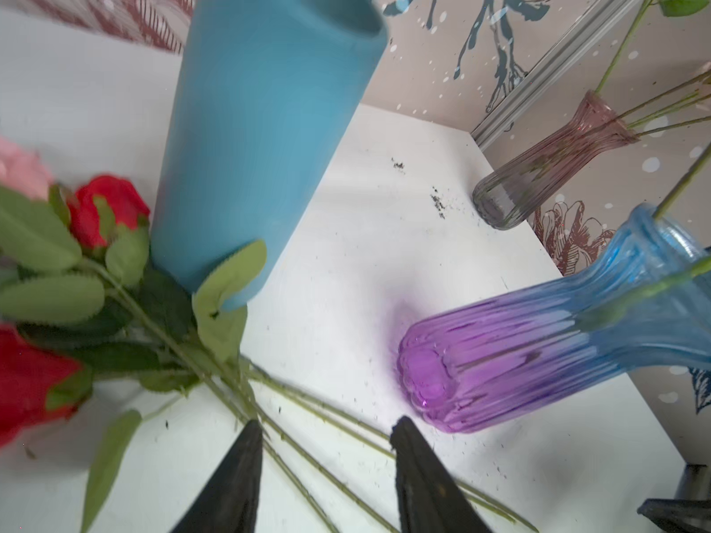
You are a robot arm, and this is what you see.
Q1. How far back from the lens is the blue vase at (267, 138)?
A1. ~12.3 cm

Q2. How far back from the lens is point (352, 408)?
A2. ~27.4 cm

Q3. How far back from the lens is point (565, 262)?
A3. ~70.6 cm

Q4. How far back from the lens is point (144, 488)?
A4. ~17.5 cm

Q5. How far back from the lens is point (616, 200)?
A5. ~62.8 cm

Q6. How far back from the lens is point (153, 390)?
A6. ~18.5 cm

